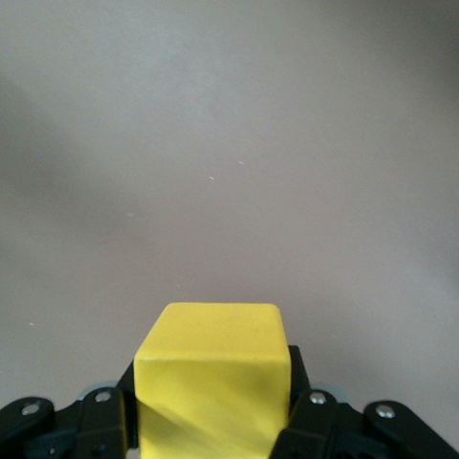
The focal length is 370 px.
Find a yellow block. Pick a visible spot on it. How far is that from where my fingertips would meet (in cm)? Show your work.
Where the fingertips would meet: pixel (222, 365), depth ≈ 16.4 cm
Yellow block: pixel (213, 363), depth ≈ 11.2 cm
Ahead = object depth - fingertip depth = 11.2 - 16.4 = -5.2 cm
Right of the fingertips ≈ 0.1 cm
Down from the fingertips ≈ -1.9 cm
Total distance = √(ahead² + right² + down²) = √((-5.2)² + 0.1² + (-1.9)²) = 5.5 cm
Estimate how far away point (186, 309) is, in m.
0.148
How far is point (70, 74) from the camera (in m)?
0.383
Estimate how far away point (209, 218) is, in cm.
39.1
